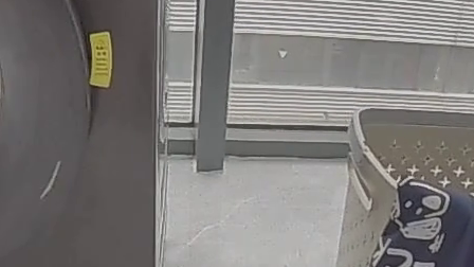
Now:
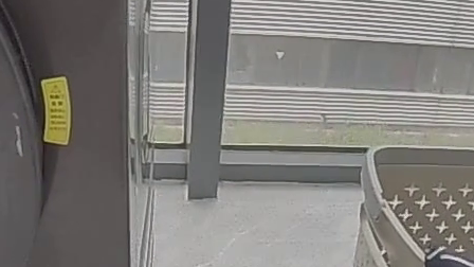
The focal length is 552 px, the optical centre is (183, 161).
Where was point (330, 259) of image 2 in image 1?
[326, 222]
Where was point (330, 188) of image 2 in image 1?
[327, 163]
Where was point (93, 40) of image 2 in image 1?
[131, 3]
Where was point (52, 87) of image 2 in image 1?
[98, 40]
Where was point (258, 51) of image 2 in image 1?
[262, 50]
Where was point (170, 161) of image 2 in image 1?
[181, 137]
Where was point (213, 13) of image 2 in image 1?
[219, 8]
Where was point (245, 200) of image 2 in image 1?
[249, 173]
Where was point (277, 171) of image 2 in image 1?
[278, 146]
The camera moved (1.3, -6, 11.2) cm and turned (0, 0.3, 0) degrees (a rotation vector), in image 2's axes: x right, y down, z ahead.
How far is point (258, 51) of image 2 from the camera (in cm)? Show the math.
Match in image 1: (262, 50)
Lens distortion: small
Without the rotation = (262, 50) rotated by (0, -0.3, 0) degrees = (259, 50)
Disparity in x = 259 - 258 = 1 px, too small to triangulate
Depth by eye ≈ 122.1 cm
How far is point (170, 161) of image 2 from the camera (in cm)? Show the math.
Match in image 1: (181, 137)
Lens distortion: small
Without the rotation = (181, 137) rotated by (0, -0.3, 0) degrees = (178, 137)
Disparity in y = 137 - 161 = -24 px
Pixels from centre = 137 - 161 = -24 px
Depth = (focal length × move down - pixels from centre × move ahead) / disparity = (552 × (-6) - (-24) × 11.2) / (-24) = (-3312 - (-268.8)) / (-24) = -3043.2 / (-24) = 126.8 cm
